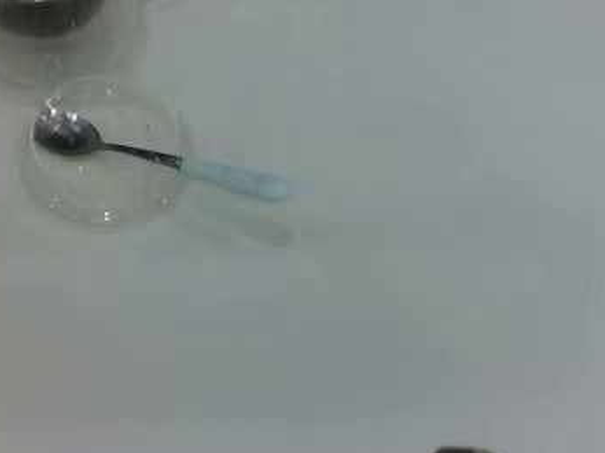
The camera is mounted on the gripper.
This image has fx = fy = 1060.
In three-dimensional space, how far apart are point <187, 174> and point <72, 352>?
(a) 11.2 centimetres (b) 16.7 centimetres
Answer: a
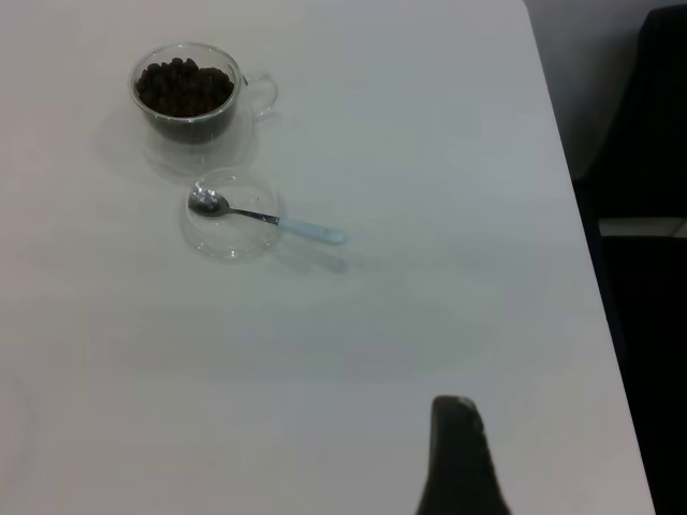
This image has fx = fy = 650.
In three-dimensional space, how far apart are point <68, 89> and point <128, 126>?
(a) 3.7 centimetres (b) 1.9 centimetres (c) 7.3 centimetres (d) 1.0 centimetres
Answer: c
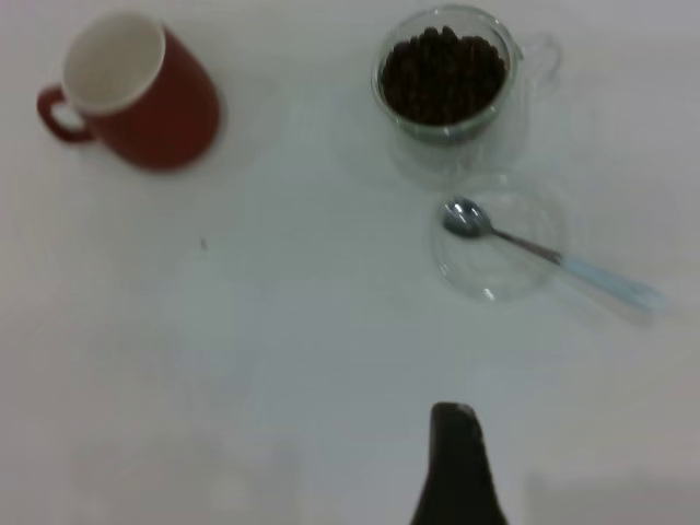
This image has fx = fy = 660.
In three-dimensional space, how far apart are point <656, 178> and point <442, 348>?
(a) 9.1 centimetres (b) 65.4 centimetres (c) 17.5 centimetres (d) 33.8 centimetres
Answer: c
